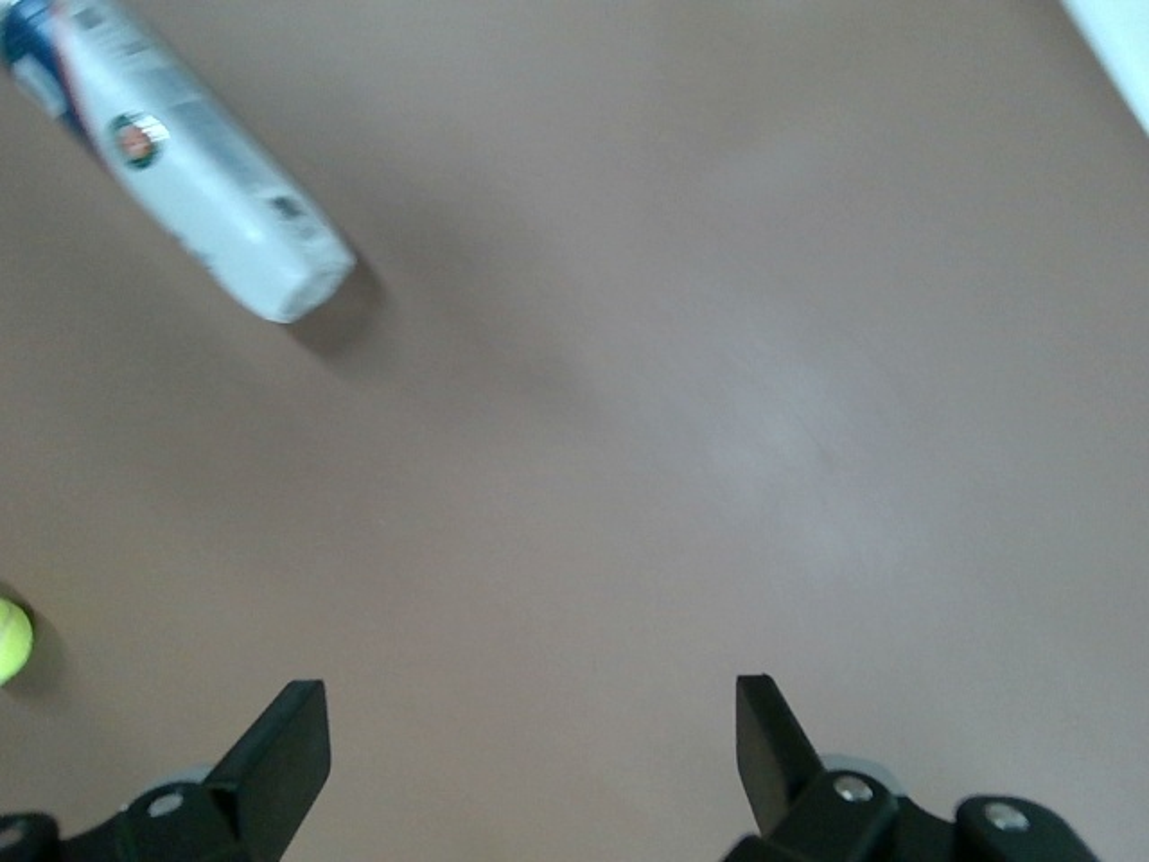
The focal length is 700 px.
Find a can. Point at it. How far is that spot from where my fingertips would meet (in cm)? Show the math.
Where the fingertips would meet: at (533, 686), depth ≈ 16.4 cm
Can: at (198, 171), depth ≈ 36.9 cm
Ahead = object depth - fingertip depth = 36.9 - 16.4 = 20.5 cm
Right of the fingertips ≈ -19.3 cm
Down from the fingertips ≈ -20.0 cm
Total distance = sqrt(ahead^2 + right^2 + down^2) = sqrt(20.5^2 + (-19.3)^2 + (-20.0)^2) = 34.5 cm
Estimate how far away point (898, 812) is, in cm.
9.9
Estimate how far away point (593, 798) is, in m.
0.543
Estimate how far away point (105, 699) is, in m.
0.541
